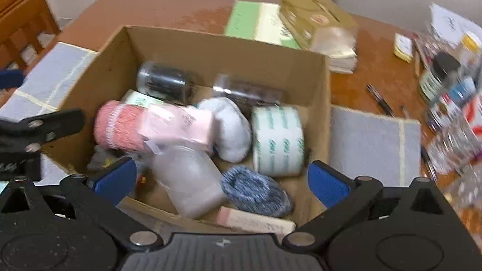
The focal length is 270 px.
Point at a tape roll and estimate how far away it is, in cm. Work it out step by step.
Location: (277, 126)
Edge pixels: (277, 106), (279, 176)
Apparent size = √((279 - 277)² + (176 - 106)²) = 70 px
True size ≈ 7.7 cm
Depth = focal length · true size / apparent size = 270 · 7.7 / 70 = 29.7 cm
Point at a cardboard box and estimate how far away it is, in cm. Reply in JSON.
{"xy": [320, 27], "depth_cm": 37.9}
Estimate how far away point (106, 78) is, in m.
0.347
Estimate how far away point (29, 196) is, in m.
0.063
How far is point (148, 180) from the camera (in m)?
0.313
